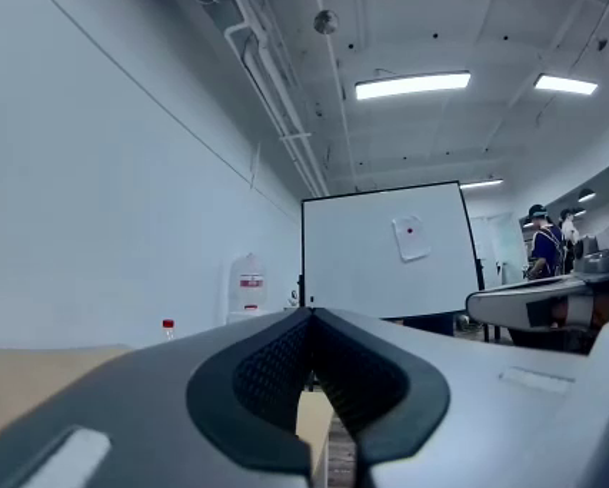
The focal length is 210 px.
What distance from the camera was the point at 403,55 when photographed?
177.2 centimetres

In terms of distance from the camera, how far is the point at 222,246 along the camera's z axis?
164.5 cm

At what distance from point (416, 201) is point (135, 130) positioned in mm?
1703

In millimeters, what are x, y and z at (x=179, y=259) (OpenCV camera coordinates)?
(-759, 112, 1221)

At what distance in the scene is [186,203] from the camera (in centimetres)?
127.3

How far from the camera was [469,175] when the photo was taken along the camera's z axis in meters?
4.339

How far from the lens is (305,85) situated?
2.288 metres

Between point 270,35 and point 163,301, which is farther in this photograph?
point 270,35

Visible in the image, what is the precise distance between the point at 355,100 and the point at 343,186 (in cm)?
240.3

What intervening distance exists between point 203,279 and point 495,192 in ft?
20.593

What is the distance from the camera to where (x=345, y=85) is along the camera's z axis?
2263 mm

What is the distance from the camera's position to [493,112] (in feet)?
8.361

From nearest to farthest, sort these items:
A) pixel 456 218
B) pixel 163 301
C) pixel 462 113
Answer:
pixel 163 301 < pixel 456 218 < pixel 462 113

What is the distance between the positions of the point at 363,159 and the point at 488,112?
2511 millimetres

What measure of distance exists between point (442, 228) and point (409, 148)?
3.295 metres

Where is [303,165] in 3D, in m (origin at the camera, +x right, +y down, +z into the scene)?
(-0.010, -1.034, 2.705)

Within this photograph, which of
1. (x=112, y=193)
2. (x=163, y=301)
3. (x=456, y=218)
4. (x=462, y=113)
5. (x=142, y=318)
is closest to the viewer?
(x=112, y=193)

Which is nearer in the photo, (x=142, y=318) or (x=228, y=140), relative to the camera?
(x=142, y=318)

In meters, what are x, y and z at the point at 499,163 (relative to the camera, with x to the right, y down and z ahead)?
(4.663, -1.733, 3.826)

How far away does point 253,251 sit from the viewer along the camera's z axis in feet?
6.993

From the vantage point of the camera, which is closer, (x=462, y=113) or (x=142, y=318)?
(x=142, y=318)

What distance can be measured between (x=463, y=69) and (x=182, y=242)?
12.002ft

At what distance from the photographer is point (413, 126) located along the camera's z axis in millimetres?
3089
